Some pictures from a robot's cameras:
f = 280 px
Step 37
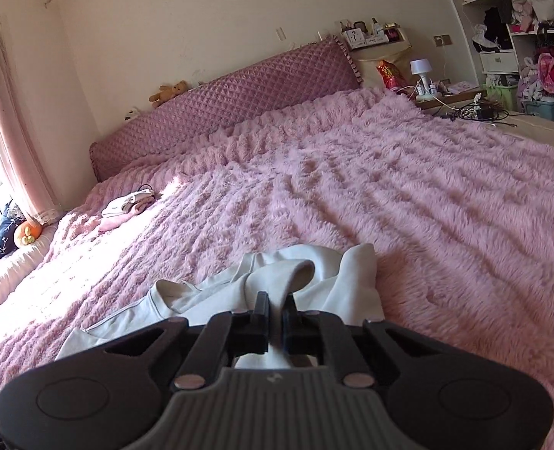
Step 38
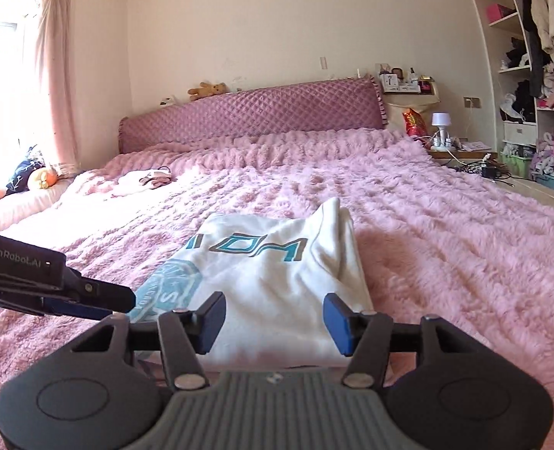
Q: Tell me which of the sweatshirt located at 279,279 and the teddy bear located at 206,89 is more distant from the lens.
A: the teddy bear
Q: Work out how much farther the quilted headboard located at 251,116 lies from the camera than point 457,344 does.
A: 1.8 meters
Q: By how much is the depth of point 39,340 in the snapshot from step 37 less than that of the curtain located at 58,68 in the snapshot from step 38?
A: 0.8 meters
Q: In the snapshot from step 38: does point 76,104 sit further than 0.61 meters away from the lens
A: yep
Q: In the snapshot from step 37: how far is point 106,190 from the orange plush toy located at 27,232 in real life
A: 0.6 meters
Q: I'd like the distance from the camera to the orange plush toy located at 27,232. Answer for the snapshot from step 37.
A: 1.2 meters
